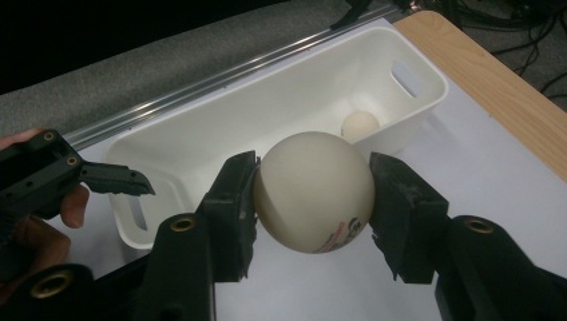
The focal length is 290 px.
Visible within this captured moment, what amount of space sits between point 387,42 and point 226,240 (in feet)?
0.866

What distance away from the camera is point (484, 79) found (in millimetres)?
380

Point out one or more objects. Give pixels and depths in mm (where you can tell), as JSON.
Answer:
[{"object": "white ball", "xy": [314, 191]}, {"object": "bin", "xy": [268, 109], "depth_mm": 289}]

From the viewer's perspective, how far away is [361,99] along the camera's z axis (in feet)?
1.117

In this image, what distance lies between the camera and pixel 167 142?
0.259m

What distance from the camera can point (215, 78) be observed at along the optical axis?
1224 mm

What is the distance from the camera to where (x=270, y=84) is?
261 millimetres

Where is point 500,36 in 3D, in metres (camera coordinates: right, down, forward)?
(0.929, -0.529, 1.224)

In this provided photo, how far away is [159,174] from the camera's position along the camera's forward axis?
0.286 meters

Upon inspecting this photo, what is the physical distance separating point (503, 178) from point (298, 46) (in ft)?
3.686

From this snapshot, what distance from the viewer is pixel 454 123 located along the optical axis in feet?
1.078

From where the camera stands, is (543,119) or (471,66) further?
(471,66)

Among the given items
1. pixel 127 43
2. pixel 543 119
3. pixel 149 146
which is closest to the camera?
pixel 149 146

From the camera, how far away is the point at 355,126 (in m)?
0.292

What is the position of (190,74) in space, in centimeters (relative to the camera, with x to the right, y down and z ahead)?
(-39.7, -37.6, 125.2)

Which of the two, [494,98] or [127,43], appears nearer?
[494,98]

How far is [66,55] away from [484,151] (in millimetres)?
1319

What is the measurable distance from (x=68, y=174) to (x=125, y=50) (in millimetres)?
1173
